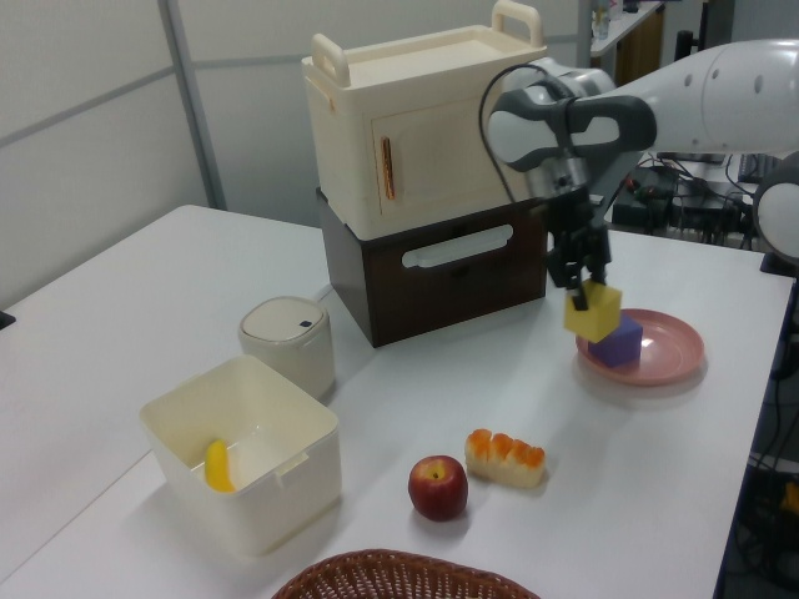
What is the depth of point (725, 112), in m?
0.724
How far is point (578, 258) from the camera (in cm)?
109.2
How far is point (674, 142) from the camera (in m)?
0.794
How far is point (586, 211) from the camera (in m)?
1.078
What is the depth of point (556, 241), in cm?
109.6
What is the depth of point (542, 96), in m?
0.935
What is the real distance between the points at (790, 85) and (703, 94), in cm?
8.8
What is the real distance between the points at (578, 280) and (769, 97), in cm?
44.6
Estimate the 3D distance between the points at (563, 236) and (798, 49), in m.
0.445
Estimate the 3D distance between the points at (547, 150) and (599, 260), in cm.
28.3
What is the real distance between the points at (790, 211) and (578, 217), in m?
0.446
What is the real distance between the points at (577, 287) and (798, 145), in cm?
43.2
